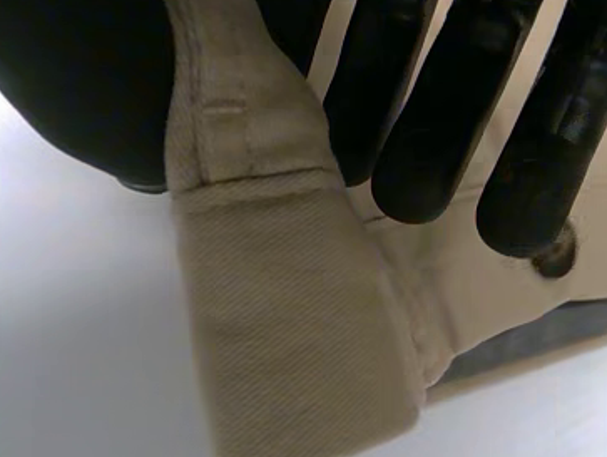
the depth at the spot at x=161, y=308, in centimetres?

16.2 centimetres

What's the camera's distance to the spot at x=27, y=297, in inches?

6.0 inches

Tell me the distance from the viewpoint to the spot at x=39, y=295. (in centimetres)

15.4 centimetres

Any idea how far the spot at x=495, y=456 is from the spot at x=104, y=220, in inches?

4.9 inches

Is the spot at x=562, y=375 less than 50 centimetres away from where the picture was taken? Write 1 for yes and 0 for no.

1

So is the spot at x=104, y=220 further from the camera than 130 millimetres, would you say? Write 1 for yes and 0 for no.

1

